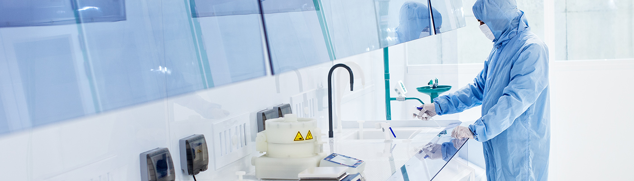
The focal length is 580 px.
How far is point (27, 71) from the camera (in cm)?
143.9
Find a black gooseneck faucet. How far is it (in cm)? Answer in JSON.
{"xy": [330, 93], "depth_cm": 252.5}
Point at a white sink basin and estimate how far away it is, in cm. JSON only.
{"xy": [396, 131], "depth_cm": 330.7}
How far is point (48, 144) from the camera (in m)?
1.464
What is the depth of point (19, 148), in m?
1.416
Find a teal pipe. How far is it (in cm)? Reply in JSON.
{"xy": [388, 86], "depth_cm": 353.8}
